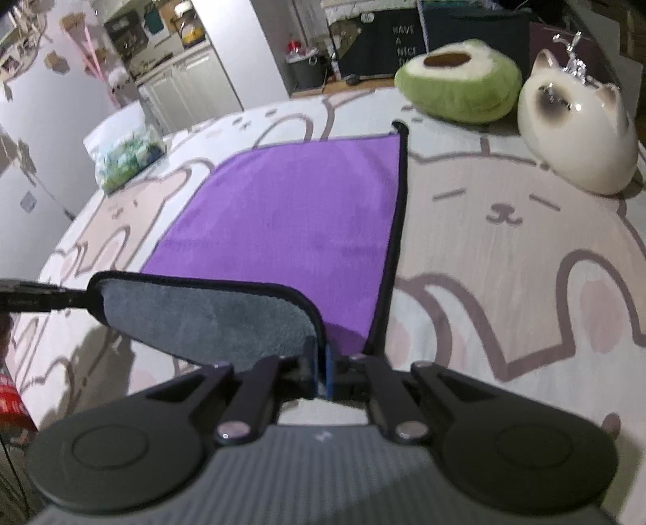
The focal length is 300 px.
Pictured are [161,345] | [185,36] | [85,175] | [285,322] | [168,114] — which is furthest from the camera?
[168,114]

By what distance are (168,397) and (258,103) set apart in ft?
8.061

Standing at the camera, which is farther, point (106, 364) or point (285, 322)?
point (106, 364)

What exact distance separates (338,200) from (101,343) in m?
0.323

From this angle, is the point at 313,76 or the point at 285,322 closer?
the point at 285,322

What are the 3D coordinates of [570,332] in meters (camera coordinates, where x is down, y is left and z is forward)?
(0.042, -0.178, 0.158)

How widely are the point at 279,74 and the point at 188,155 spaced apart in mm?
1740

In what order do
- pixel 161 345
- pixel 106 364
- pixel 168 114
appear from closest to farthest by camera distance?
1. pixel 161 345
2. pixel 106 364
3. pixel 168 114

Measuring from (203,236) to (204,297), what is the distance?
0.172 m

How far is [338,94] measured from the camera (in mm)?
483

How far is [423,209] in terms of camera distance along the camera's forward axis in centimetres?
26.4

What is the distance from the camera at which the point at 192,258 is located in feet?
1.013

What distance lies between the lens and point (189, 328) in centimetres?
19.0

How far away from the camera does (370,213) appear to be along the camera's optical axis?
10.77 inches

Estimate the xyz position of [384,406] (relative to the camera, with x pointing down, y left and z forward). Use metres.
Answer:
(0.031, -0.015, 0.066)

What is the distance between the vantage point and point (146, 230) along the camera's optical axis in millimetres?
393

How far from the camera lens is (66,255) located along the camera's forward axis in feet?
1.559

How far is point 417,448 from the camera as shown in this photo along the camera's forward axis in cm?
5.0

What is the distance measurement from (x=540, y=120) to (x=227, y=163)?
0.426 metres

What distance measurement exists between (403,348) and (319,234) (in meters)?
0.131

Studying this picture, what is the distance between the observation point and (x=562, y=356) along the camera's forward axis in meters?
0.152

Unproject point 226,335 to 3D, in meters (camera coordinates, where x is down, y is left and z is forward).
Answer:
(0.038, 0.060, 0.178)
